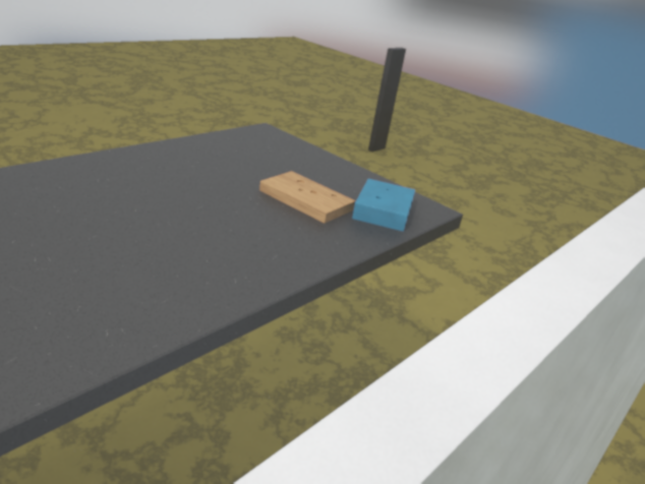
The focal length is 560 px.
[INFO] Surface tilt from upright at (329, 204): 89°
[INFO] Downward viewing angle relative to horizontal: 29°
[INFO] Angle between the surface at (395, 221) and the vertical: 0°
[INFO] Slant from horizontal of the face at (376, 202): 1°
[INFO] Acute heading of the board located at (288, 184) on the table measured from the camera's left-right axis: 39°
